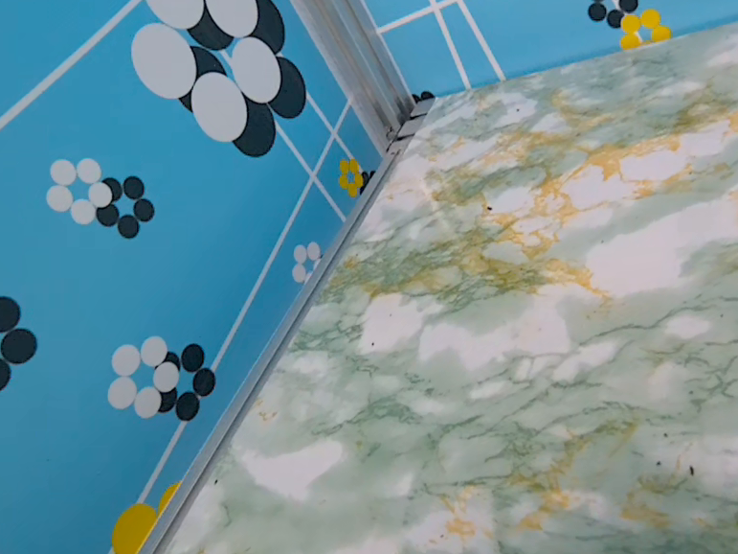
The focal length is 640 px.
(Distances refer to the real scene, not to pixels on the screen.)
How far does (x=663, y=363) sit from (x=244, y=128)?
1.101ft

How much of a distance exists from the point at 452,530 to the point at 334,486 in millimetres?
70

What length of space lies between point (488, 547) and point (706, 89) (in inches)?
10.81

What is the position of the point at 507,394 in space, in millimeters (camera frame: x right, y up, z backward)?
(65, -49, -289)

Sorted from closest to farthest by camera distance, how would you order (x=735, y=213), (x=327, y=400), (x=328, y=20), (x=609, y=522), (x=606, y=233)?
(x=609, y=522)
(x=735, y=213)
(x=606, y=233)
(x=327, y=400)
(x=328, y=20)

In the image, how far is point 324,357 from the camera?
1.250 ft

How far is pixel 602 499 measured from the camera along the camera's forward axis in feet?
0.763

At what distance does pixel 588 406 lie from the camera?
261 mm

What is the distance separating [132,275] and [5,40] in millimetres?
135

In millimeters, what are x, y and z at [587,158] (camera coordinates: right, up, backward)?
(134, 67, -372)

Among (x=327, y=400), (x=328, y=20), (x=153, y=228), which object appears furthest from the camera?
(x=328, y=20)

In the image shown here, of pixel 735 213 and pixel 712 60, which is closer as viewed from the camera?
pixel 735 213

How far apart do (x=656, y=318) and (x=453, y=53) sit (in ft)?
1.120

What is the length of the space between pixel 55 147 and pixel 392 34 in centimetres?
29.7

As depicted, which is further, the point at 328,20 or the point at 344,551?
the point at 328,20

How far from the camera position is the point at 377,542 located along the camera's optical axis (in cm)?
27.8

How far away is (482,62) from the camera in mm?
535

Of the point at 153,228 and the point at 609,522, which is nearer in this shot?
the point at 609,522

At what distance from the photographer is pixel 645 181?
0.331m

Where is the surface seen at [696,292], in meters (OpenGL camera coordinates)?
(0.145, -0.006, -0.268)

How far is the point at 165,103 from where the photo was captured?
429 millimetres

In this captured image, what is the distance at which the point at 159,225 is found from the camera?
1.381 feet

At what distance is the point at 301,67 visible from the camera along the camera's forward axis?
0.527m
